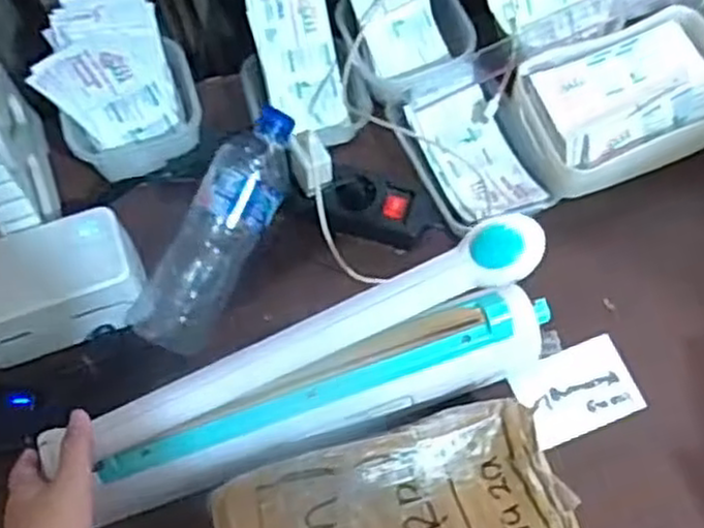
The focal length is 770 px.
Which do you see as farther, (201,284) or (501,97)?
(501,97)

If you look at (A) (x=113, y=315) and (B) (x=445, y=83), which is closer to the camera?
(A) (x=113, y=315)

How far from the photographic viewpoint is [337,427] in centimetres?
63.2

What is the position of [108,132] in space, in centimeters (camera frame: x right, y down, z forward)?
(-22.6, -12.1, 73.5)

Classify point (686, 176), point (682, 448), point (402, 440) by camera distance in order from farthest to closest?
1. point (686, 176)
2. point (682, 448)
3. point (402, 440)

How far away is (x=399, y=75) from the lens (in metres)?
0.77

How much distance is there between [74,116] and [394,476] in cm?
43.1

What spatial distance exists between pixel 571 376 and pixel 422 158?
24.8 centimetres

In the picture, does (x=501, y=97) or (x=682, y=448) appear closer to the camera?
(x=682, y=448)

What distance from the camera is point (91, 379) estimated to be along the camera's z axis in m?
0.68

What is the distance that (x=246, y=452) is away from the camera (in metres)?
0.62

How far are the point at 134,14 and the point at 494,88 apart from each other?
0.34 metres

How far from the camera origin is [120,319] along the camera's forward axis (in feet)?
2.28

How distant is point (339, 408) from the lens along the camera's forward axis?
629 mm

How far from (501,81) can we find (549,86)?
48 millimetres

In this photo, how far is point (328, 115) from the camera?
78.5cm

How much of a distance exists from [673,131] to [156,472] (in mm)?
555

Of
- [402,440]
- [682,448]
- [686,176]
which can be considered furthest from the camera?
[686,176]

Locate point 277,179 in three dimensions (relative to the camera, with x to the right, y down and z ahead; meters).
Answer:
(-0.064, -0.073, 0.674)

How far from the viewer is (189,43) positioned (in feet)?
3.10

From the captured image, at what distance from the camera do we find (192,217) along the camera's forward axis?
679mm

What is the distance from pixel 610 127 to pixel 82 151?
0.49 meters

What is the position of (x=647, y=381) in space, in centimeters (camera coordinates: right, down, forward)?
(27.4, 10.9, 69.4)
